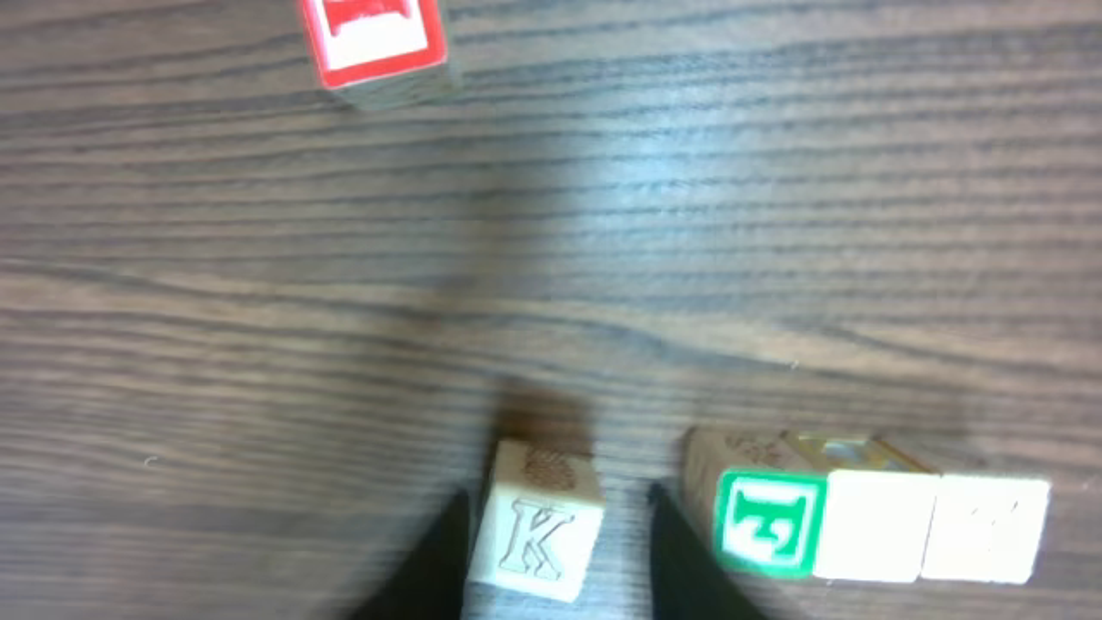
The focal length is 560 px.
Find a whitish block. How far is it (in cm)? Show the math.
Position in the image: (989, 510)
Opposite edges: (933, 526), (1041, 532)
Apparent size = √((1041 − 933)² + (532 − 526)²) = 108 px
Real size ≈ 3.0 cm
Distance from the camera = focal length × real size ÷ apparent size = 560 × 3.0 ÷ 108 = 15.6 cm
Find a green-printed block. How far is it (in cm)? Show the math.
Position in the image: (770, 502)
Opposite edges: (716, 515), (820, 528)
Apparent size = √((820 − 716)² + (528 − 515)²) = 105 px
Real size ≈ 2.9 cm
Distance from the camera = focal length × real size ÷ apparent size = 560 × 2.9 ÷ 105 = 15.5 cm
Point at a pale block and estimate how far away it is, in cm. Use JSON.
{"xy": [879, 514], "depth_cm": 14.8}
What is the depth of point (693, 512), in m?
0.167
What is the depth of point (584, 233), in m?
0.164
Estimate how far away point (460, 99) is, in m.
0.157
